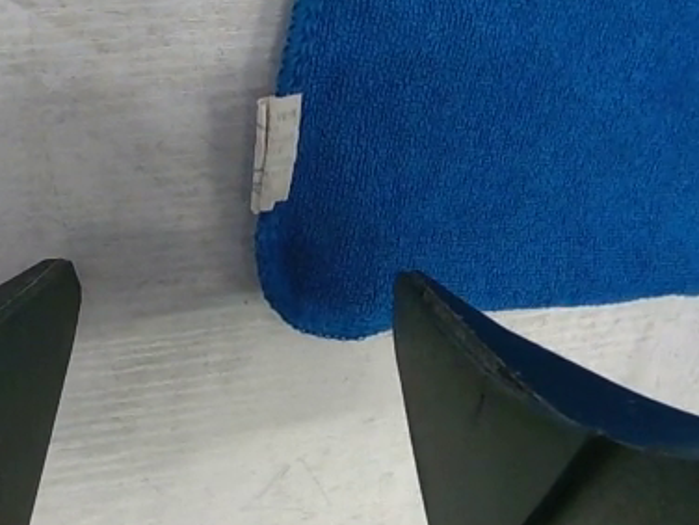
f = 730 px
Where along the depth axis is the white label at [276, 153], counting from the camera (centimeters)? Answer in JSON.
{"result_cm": 15}
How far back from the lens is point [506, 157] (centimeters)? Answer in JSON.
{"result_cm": 17}
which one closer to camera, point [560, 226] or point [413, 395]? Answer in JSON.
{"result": "point [413, 395]"}
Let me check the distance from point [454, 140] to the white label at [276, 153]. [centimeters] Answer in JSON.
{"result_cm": 4}
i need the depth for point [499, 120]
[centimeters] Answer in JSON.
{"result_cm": 16}
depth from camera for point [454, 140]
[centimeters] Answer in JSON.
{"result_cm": 16}
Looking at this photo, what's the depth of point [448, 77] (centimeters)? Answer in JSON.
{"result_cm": 16}
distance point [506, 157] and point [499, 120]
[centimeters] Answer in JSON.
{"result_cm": 1}
